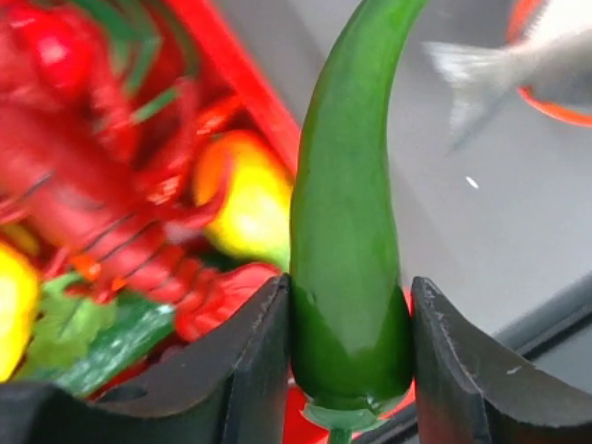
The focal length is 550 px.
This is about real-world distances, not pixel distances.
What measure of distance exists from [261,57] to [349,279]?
24.5cm

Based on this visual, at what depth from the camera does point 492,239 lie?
39.2cm

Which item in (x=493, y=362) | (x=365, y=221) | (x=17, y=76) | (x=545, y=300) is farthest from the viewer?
(x=545, y=300)

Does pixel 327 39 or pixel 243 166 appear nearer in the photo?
pixel 243 166

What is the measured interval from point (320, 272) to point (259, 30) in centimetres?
24.6

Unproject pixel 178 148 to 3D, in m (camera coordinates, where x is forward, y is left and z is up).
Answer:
(0.269, 0.056, 0.035)

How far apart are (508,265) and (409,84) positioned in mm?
157

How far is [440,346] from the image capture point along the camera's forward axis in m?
0.09

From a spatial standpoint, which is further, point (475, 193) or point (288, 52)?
point (475, 193)

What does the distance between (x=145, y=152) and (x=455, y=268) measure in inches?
9.06

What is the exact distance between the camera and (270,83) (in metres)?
0.35

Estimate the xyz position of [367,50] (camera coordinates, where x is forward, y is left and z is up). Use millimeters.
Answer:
(161, -22, 51)

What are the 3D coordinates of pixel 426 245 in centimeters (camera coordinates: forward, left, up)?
(39.1, -9.5, -1.7)

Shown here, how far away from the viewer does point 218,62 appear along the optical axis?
0.27 m

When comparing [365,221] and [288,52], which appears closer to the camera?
[365,221]

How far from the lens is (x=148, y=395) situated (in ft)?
0.24

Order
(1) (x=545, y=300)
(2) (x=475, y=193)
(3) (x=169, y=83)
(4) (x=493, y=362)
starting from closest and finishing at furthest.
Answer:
(4) (x=493, y=362) < (3) (x=169, y=83) < (2) (x=475, y=193) < (1) (x=545, y=300)

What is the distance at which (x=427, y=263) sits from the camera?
1.296ft

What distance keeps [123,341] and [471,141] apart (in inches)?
10.35

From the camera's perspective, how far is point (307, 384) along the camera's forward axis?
5.23 inches

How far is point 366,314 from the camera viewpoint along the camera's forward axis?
0.13m

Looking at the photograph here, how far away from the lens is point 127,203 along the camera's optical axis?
278 millimetres

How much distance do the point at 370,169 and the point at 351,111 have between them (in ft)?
0.06
